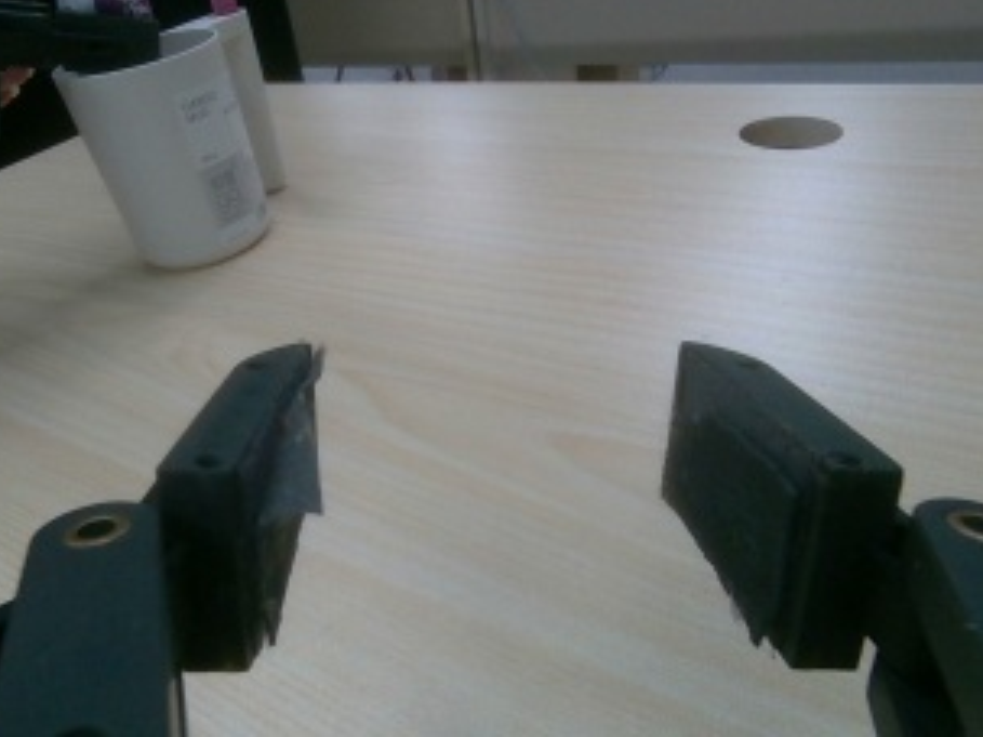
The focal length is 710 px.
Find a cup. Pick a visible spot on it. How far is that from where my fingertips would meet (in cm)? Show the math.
Where the fingertips would meet: at (485, 388), depth ~ 11.2 cm
Cup: at (173, 144), depth ~ 31.3 cm
Forward = object depth - fingertip depth = 31.3 - 11.2 = 20.1 cm
Right of the fingertips ~ -12.3 cm
Down from the fingertips ~ -9.7 cm
Straight-line distance = sqrt(forward**2 + right**2 + down**2) = sqrt(20.1**2 + (-12.3)**2 + (-9.7)**2) = 25.5 cm
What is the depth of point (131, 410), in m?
0.261
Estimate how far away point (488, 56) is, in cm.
168.7
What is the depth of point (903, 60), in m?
1.318
